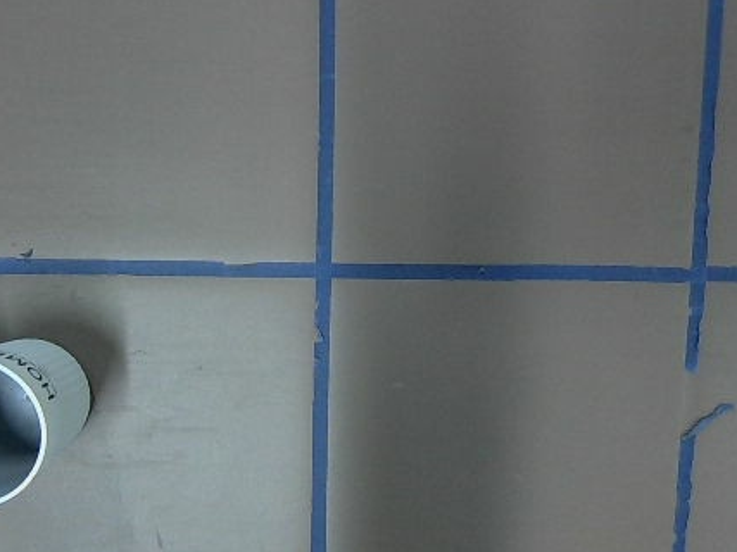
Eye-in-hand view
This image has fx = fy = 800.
true distance pixel column 629, row 447 to pixel column 418, row 530	0.148 m.
distance pixel column 580, row 432 to pixel column 566, row 114	0.204 m.
pixel column 251, row 118 / pixel column 138, row 159 distance	0.075 m.
